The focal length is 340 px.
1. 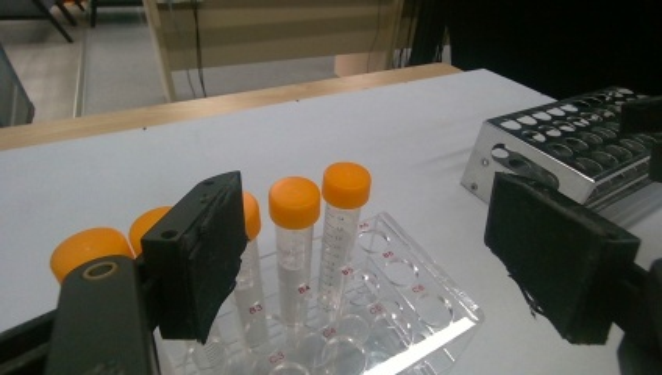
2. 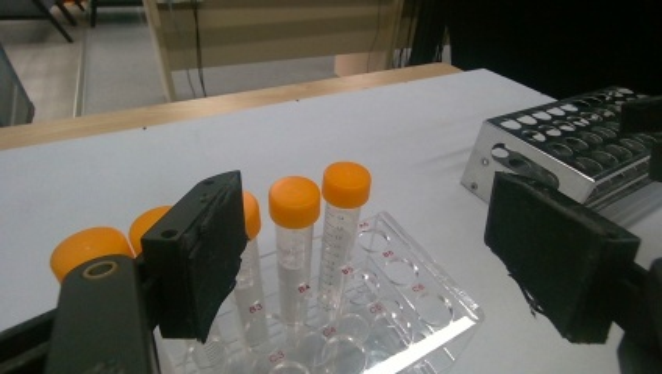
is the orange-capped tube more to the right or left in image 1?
Left

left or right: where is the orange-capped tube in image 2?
Left

